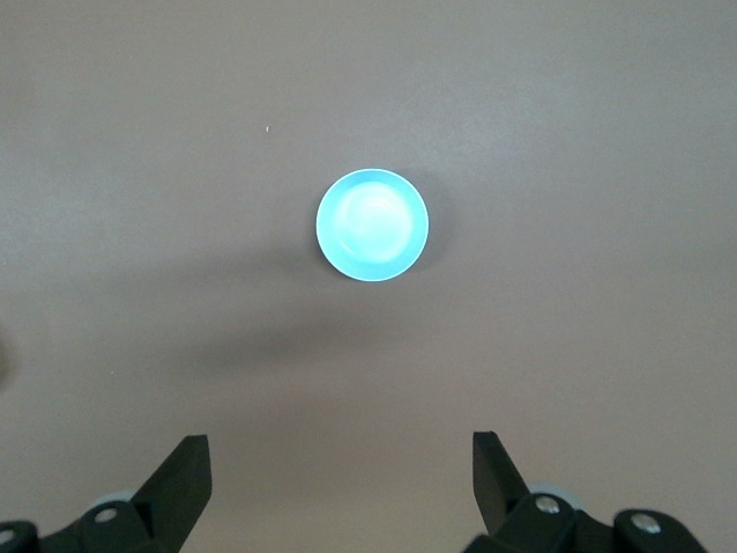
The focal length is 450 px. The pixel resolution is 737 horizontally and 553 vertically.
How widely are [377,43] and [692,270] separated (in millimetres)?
447

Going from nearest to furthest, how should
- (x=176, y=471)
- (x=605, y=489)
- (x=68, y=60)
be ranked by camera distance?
(x=176, y=471), (x=68, y=60), (x=605, y=489)

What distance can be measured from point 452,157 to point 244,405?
39.4cm

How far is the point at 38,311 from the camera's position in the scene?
550 millimetres

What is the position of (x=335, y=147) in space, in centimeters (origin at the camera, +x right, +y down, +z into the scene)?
(-3.7, -14.6, 50.6)

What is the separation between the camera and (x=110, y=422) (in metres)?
0.576

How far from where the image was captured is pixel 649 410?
1.815 feet

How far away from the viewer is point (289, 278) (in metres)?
0.534

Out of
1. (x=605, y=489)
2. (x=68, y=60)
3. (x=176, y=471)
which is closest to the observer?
(x=176, y=471)

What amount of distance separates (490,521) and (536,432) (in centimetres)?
48.7

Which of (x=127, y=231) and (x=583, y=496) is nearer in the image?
(x=127, y=231)

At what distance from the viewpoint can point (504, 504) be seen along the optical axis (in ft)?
0.371

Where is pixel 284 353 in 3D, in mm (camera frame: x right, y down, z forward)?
(-103, 95, 552)

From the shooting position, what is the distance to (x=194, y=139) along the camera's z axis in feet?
1.665

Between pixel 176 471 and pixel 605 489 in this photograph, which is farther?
pixel 605 489

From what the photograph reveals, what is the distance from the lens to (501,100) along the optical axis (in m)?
0.491

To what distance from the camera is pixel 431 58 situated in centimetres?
48.6

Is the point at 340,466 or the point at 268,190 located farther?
the point at 340,466

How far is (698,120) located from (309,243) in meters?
0.457

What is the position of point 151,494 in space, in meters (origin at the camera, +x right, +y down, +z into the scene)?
(-0.056, 0.056, 0.114)

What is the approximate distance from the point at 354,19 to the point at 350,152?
14.0 centimetres

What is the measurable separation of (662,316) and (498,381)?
0.210 m

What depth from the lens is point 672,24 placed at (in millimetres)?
473
